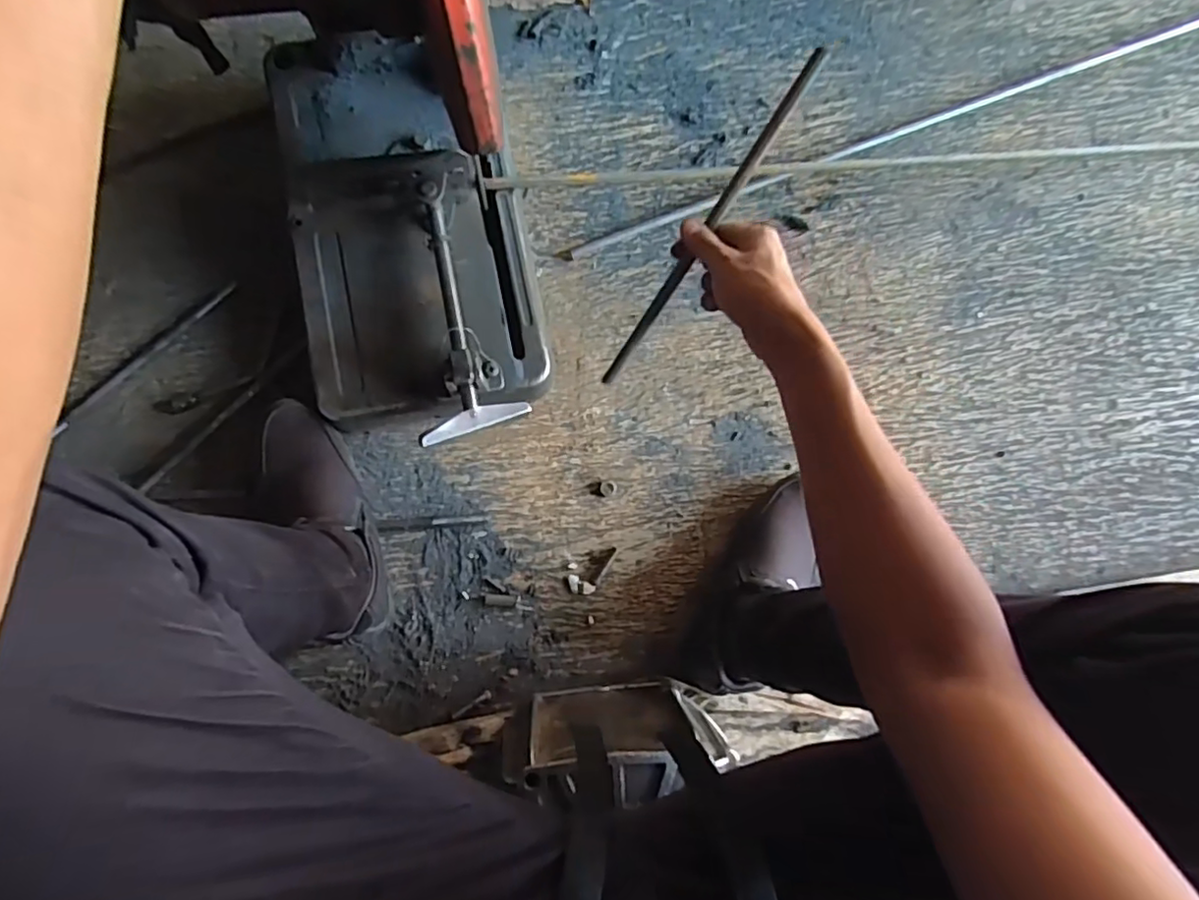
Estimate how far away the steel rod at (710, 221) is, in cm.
47.8
